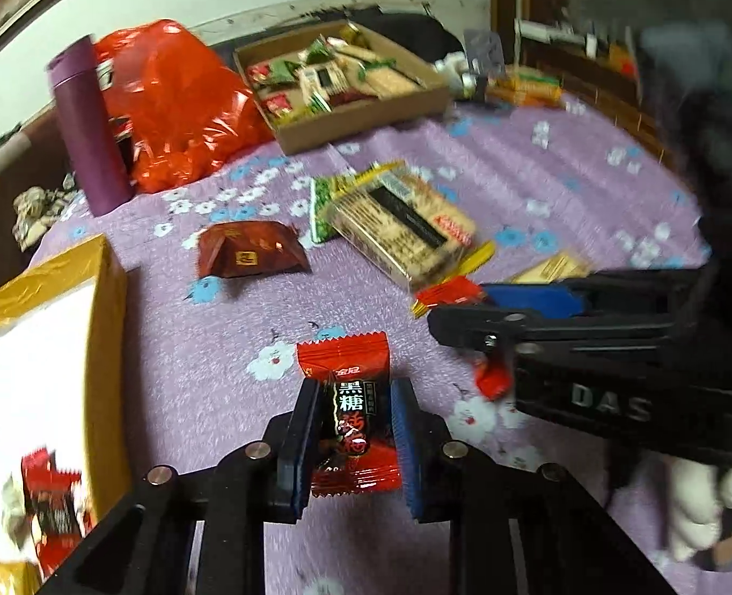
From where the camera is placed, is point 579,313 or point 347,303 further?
point 347,303

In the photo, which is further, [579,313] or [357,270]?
[357,270]

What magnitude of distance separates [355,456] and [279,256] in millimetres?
132

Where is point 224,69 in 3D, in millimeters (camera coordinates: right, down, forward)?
(-154, -252, 276)

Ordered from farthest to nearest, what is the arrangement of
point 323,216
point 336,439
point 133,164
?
point 133,164
point 323,216
point 336,439

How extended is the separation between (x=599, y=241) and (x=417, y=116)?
0.773 ft

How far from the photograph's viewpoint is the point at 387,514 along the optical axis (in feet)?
0.39

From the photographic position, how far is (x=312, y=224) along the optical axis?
0.23 metres

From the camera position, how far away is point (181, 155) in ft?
0.96

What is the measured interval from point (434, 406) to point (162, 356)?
0.520ft

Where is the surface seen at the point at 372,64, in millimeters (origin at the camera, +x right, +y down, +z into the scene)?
(11, -310, 361)

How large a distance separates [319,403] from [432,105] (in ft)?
1.14

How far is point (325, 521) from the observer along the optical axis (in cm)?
11.6

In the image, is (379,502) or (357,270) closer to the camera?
(379,502)

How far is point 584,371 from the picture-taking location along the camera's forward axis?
62mm

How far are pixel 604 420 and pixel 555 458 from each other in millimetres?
92

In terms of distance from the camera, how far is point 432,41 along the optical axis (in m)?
1.16

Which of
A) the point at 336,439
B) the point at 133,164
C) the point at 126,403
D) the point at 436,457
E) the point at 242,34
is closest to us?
the point at 436,457

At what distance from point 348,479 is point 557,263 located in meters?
0.18

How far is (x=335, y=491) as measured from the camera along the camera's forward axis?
0.336 ft

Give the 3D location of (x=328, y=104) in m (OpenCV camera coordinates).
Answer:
(-0.035, -0.190, 0.285)

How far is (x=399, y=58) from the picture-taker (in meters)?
0.36

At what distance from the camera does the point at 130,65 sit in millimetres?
226
